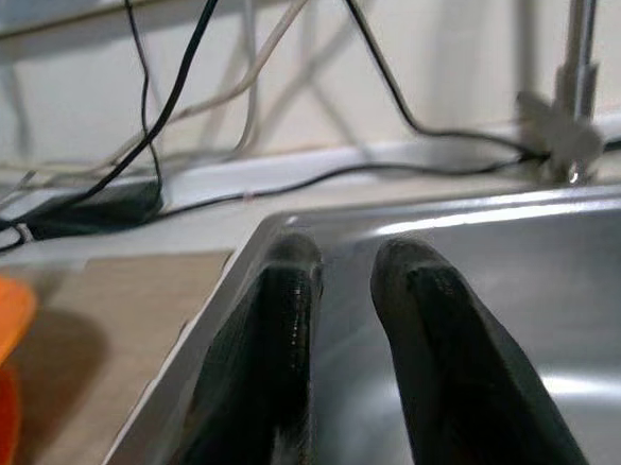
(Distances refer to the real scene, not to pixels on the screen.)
direct distance pixel column 375, row 131–pixel column 32, row 142: 0.398m
pixel column 62, row 57–pixel column 314, row 203 distance: 0.306m
camera range to pixel column 119, row 426: 0.205m
pixel column 45, row 68 to pixel column 119, row 426 straight line: 0.410m
measured depth of pixel column 32, row 142: 0.497m
